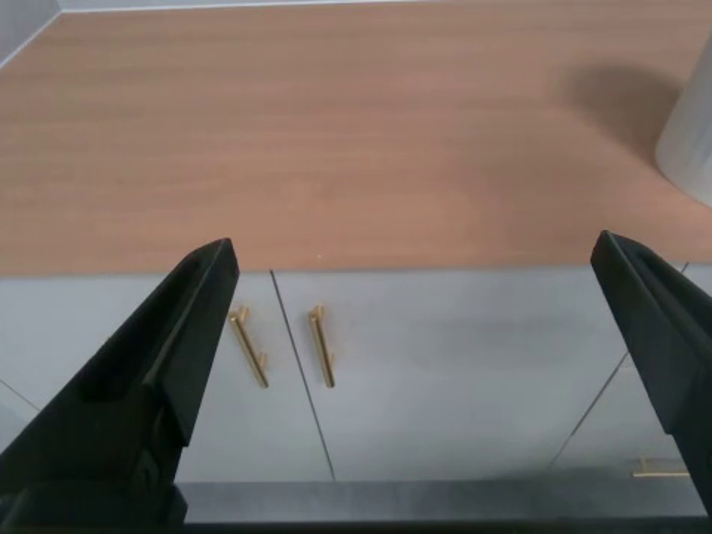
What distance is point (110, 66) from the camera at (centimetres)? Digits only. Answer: 69.9
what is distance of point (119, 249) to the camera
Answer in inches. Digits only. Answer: 17.5
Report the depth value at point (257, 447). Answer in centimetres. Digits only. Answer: 84.8
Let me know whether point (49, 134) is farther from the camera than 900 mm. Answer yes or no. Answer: no
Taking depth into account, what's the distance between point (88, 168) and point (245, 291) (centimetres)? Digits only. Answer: 23.0
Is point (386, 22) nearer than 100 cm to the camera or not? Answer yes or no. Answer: yes
